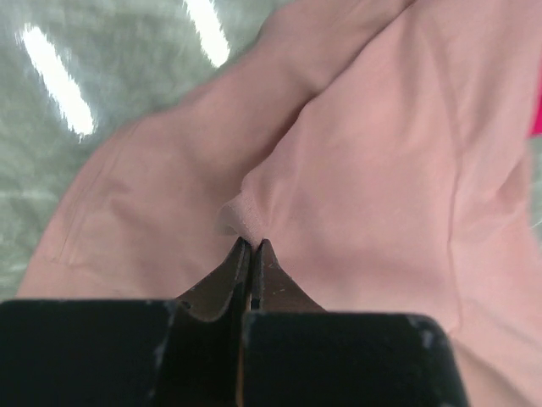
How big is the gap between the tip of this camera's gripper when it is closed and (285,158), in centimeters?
6.4

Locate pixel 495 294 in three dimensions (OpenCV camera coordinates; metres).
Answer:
(0.189, 0.074, 0.274)

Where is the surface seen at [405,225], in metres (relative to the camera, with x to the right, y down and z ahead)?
(0.093, 0.014, 0.226)

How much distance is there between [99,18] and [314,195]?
0.147 metres

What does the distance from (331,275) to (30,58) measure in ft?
0.668

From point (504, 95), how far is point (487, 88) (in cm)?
1.3

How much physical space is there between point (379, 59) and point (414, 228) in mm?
113

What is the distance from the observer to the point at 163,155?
0.188 m

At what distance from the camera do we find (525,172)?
0.817 ft

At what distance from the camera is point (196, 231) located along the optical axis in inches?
8.05

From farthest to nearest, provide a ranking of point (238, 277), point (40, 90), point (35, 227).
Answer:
point (35, 227), point (40, 90), point (238, 277)

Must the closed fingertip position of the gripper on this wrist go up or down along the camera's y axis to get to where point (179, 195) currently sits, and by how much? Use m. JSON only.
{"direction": "up", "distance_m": 0.024}

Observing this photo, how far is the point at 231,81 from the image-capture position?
0.604 ft

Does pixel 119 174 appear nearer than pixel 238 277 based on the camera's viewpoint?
No

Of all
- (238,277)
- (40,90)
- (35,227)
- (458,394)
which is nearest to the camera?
(458,394)

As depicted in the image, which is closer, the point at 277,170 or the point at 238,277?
the point at 238,277

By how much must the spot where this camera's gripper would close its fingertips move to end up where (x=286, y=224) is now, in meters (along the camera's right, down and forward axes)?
(0.016, -0.006, 0.053)

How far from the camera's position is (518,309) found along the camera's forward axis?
28.1 cm

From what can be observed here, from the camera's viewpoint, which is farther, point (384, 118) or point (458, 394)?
point (384, 118)

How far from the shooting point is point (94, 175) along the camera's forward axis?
0.595ft

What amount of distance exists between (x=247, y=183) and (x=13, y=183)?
4.96 inches

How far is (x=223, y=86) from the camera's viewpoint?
18.4 cm

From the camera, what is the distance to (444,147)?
8.60 inches

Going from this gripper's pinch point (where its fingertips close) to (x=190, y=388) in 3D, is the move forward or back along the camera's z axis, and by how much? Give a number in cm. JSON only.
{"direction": "back", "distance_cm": 10.3}

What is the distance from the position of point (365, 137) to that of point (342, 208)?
4.6 centimetres

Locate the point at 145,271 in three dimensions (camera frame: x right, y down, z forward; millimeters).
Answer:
(-77, 41, 204)

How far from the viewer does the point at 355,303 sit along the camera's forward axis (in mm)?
224
